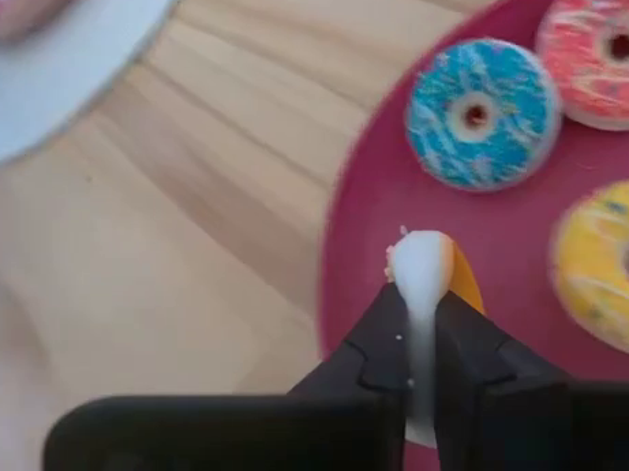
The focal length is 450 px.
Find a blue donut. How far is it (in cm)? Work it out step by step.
Location: (485, 111)
Endpoints: (407, 115), (560, 115)
Apparent span = 560 - 407 = 153 px
True span: about 4.8 cm
Depth = focal length * true span / apparent span = 450 * 4.8 / 153 = 14.1 cm
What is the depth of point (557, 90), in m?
0.134
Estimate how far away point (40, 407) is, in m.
0.229
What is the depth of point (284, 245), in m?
0.191
